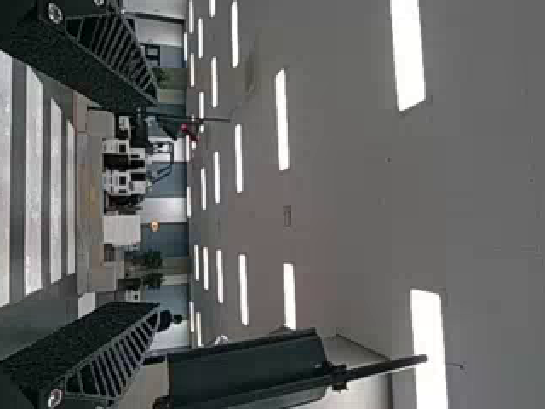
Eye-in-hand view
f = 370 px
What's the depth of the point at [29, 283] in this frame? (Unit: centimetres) 374.0 cm
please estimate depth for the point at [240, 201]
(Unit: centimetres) 702.3 cm
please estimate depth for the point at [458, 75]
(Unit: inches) 76.2 in
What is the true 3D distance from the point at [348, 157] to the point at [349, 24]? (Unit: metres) 1.113 m
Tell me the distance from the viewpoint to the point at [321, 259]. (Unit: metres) 3.703 m
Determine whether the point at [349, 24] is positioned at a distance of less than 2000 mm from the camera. No
